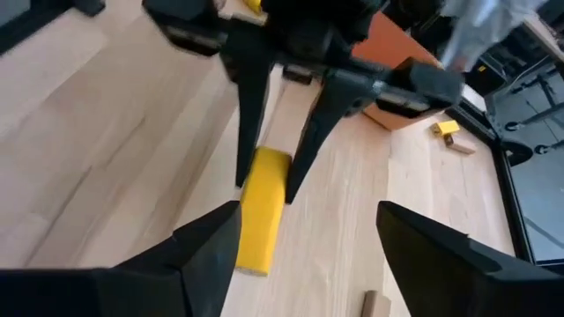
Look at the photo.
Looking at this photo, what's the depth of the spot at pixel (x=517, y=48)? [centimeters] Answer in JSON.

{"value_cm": 316.8}

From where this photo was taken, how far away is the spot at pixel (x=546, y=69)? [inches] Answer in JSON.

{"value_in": 126.5}

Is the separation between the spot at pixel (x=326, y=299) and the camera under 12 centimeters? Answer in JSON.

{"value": false}

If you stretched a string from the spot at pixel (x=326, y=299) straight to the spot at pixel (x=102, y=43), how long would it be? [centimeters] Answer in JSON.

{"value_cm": 33.7}

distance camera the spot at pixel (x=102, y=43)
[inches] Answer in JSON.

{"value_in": 11.0}

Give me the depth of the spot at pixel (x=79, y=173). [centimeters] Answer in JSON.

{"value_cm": 22.3}

